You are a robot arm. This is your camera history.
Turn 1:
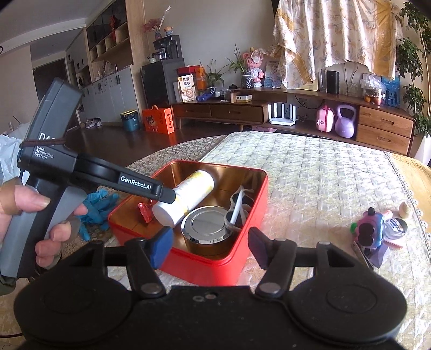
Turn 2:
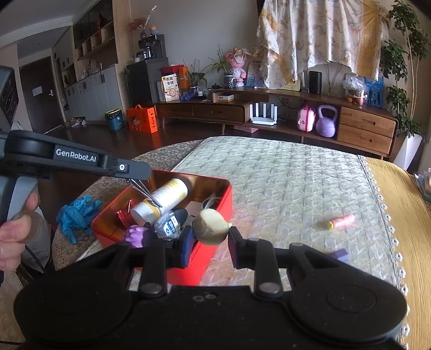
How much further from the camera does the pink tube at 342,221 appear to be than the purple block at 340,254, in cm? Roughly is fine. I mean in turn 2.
Roughly 6 centimeters farther from the camera.
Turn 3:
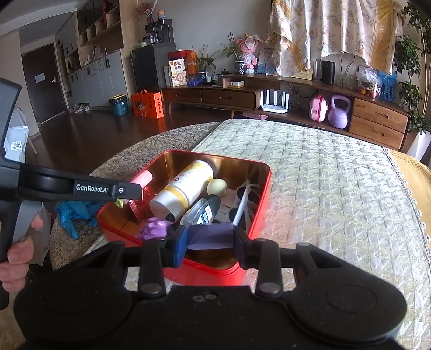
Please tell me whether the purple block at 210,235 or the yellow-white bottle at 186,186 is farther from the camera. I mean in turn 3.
Looks like the yellow-white bottle.
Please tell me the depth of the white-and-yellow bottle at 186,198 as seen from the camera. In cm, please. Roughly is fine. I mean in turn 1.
Depth: 30 centimeters.
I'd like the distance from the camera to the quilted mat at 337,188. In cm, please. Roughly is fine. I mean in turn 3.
Close to 32 centimeters.
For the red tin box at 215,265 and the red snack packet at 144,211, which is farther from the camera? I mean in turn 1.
The red snack packet lies farther out.
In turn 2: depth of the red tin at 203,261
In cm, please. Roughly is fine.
Maybe 25 centimeters.
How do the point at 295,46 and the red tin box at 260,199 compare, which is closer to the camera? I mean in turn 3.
That would be the red tin box at 260,199.
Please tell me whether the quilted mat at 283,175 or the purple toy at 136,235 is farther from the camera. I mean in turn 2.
The quilted mat, by depth.
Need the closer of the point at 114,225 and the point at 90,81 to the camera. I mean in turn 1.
The point at 114,225.
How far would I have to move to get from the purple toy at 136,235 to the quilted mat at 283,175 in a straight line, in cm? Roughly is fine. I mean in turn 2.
Around 35 centimeters.
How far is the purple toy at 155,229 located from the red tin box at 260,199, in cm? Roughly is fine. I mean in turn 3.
About 12 centimeters.
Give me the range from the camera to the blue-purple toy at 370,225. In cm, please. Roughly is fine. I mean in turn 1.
That's 19 centimeters.
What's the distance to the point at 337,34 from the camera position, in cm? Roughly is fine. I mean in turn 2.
Approximately 104 centimeters.
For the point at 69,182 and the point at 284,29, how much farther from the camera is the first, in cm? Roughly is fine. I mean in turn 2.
Roughly 33 centimeters.
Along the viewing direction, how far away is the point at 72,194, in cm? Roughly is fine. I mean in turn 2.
About 144 centimeters.
